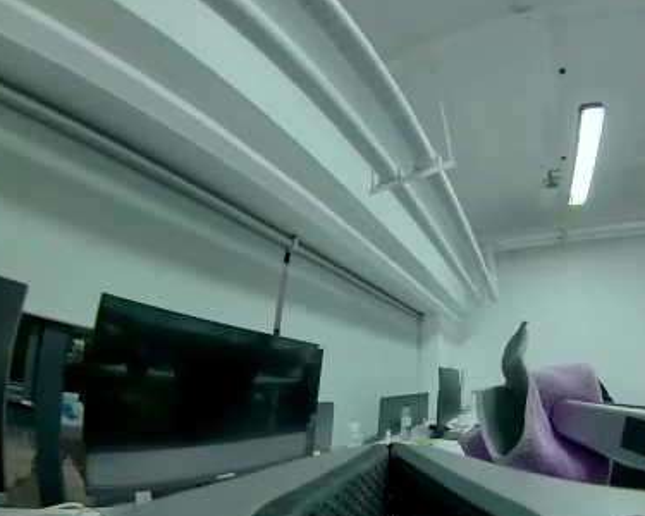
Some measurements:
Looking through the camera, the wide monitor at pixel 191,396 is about 0.53m away.
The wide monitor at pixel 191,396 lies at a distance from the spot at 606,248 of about 4.38m.
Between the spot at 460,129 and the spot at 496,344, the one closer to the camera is the spot at 460,129.
